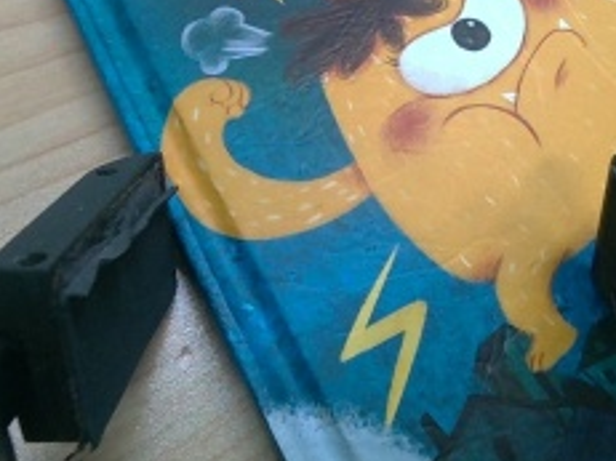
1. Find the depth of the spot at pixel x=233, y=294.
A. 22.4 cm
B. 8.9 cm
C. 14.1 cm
B
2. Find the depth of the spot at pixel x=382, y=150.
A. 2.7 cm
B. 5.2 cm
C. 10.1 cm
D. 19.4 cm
C
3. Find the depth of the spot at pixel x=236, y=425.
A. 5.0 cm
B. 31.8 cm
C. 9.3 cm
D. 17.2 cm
C
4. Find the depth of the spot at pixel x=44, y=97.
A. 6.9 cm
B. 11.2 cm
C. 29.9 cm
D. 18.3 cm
B
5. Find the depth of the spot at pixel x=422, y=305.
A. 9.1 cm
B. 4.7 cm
A
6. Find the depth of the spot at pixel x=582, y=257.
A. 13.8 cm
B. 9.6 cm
B
